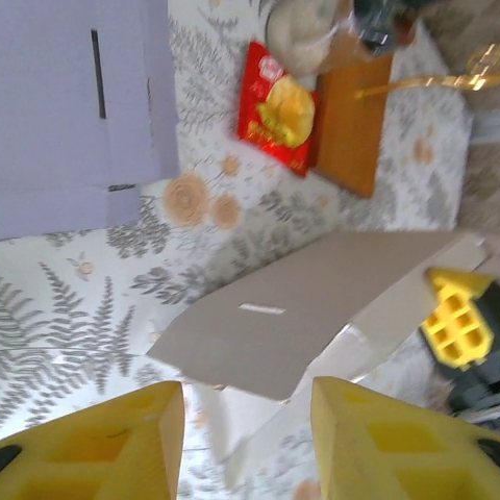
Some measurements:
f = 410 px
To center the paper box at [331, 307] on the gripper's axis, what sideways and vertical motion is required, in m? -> 0.050 m right, 0.061 m down.
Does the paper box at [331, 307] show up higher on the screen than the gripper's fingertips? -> Yes.
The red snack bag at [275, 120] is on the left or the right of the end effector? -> Right.
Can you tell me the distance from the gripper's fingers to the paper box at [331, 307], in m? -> 0.150 m.
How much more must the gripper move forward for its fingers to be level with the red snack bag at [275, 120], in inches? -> 11.6 in.
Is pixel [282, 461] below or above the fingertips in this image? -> Below.
